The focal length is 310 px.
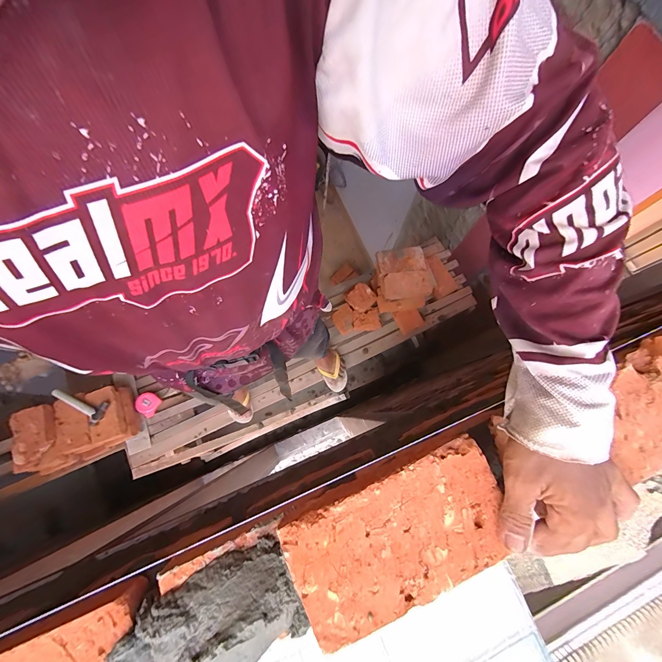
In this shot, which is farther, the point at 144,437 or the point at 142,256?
the point at 144,437

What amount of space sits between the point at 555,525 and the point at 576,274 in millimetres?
193

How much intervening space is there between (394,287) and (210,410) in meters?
0.978

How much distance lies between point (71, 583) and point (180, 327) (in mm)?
701

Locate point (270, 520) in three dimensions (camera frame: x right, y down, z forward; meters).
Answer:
(-0.064, 0.202, 0.329)

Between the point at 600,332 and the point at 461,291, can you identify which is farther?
the point at 461,291

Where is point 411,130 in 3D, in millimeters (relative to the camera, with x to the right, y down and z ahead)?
(59, -147, 228)

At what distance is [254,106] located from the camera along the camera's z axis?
0.167 meters

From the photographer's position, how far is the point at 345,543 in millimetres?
255

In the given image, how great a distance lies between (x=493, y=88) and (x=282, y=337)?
381 mm

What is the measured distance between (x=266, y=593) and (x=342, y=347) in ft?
3.941

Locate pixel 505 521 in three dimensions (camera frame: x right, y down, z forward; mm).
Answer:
(142, 155, 252)

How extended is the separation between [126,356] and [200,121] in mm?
255

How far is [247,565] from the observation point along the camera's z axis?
0.303 metres

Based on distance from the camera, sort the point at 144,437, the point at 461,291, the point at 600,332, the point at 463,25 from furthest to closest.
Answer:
the point at 461,291, the point at 144,437, the point at 600,332, the point at 463,25

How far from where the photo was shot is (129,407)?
1301mm

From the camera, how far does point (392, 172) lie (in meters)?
0.259

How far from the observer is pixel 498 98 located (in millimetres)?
195

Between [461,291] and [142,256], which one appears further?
[461,291]

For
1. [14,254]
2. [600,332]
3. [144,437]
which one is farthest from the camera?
[144,437]

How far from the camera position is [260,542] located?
317 millimetres

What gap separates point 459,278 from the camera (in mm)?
1590

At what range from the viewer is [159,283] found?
217 millimetres
